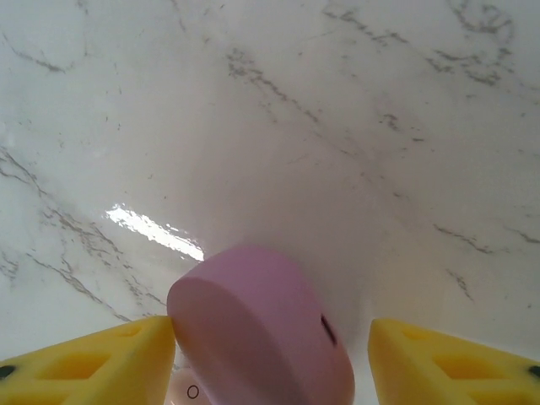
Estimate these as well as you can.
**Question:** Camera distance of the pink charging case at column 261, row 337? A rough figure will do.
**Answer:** 8 cm

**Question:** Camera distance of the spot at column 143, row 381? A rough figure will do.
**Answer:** 7 cm

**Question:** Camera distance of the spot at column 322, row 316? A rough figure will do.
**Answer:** 9 cm

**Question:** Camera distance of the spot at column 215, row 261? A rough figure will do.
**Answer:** 9 cm

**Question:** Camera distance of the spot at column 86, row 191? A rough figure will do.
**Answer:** 11 cm

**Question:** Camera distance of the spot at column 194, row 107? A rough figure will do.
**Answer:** 10 cm

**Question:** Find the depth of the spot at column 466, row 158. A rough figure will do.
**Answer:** 9 cm

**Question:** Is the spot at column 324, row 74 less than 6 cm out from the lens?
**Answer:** no

